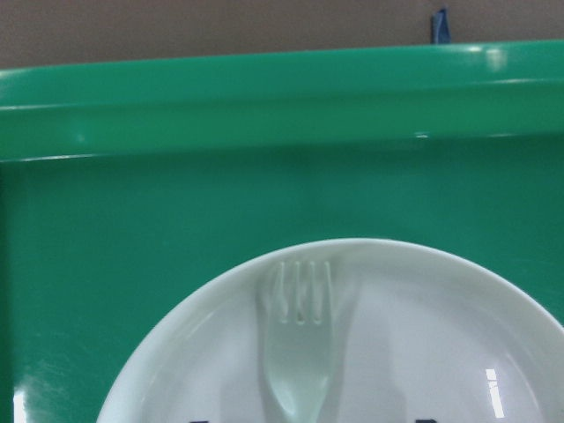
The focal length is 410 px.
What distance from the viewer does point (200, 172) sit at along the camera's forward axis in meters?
0.16

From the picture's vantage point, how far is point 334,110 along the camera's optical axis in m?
0.14

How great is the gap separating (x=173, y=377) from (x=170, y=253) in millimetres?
46

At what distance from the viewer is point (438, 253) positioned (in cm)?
14.2

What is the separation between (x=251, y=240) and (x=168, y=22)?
0.305 feet

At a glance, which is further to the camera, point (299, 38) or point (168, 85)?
point (299, 38)

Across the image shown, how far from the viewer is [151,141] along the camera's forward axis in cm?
15.4

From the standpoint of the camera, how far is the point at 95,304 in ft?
0.53

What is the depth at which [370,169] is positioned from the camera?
16.1cm

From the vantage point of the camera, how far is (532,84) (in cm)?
13.0

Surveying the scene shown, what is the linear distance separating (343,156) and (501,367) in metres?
0.10

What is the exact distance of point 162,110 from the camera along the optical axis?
13.4cm

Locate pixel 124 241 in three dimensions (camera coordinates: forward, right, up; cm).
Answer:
(16.1, -6.2, -1.1)

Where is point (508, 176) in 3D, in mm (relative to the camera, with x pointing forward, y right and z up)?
(161, 89, 14)

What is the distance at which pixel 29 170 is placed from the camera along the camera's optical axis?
0.16 m

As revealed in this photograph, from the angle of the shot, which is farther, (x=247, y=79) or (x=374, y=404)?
(x=374, y=404)

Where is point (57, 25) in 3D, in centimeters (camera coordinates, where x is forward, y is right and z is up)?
(16.3, -9.0, 7.5)

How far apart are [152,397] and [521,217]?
155 millimetres

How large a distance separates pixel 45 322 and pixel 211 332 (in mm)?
68

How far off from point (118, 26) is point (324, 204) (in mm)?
109
